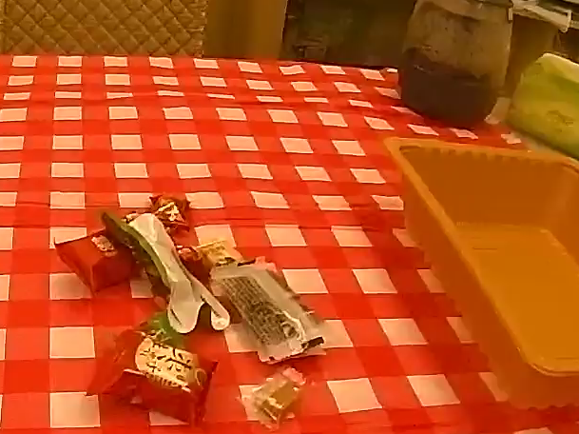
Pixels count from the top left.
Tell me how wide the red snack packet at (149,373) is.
3.7 cm.
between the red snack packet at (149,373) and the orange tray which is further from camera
The orange tray.
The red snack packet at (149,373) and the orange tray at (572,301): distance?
36.4 cm.
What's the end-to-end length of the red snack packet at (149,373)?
6.5 cm.
